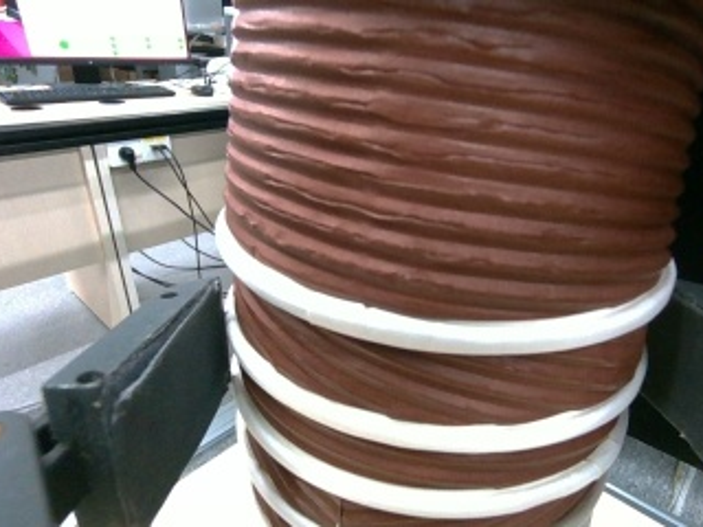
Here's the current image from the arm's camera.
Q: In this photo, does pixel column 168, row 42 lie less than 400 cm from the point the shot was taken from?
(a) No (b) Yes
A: b
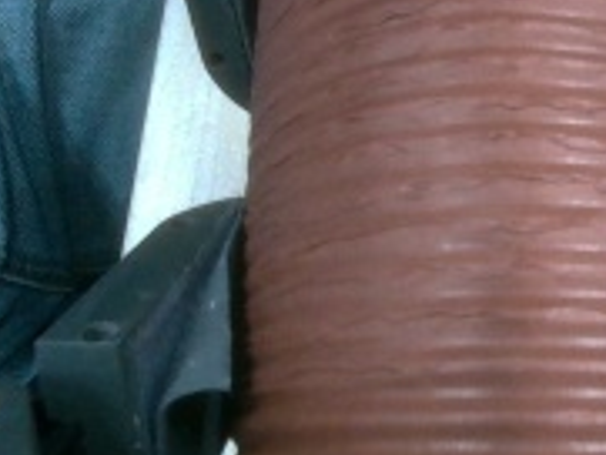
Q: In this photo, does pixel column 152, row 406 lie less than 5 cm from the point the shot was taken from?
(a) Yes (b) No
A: b
